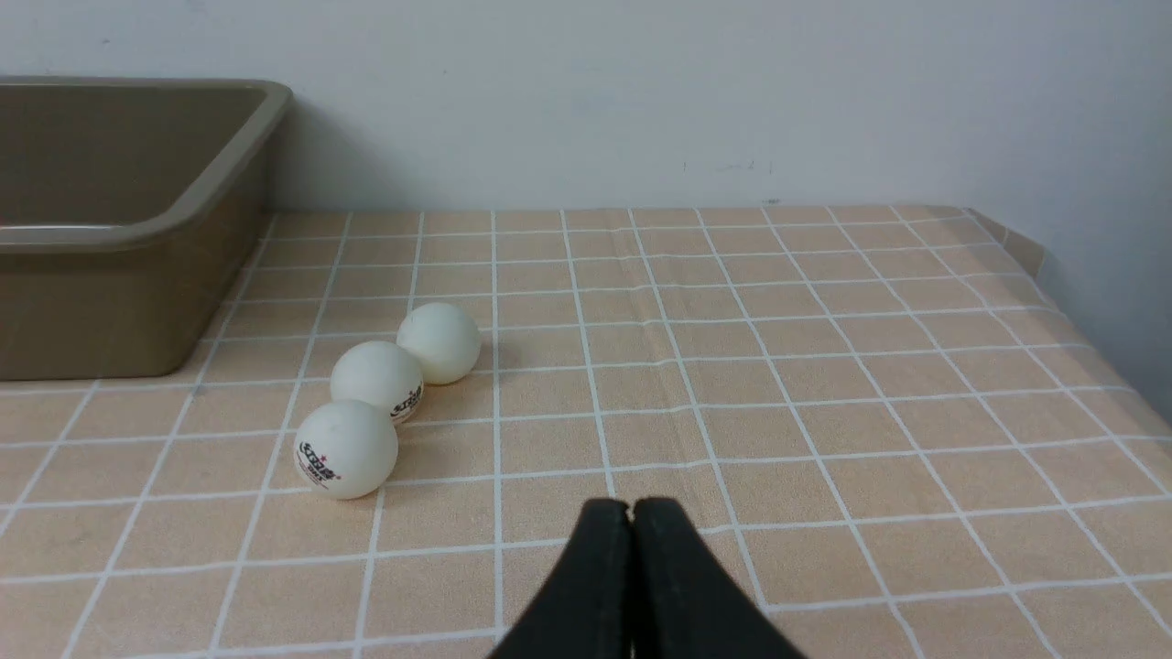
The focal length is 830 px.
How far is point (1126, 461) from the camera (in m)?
0.381
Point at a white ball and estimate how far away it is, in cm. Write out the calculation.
Pixel: (348, 440)
Endpoints: (295, 449), (397, 449)
Apparent size = 397 - 295 = 102 px
Actual size: about 3.9 cm
Depth = focal length * actual size / apparent size = 830 * 3.9 / 102 = 31.7 cm
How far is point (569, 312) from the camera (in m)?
0.476
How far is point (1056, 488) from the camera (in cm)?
36.5
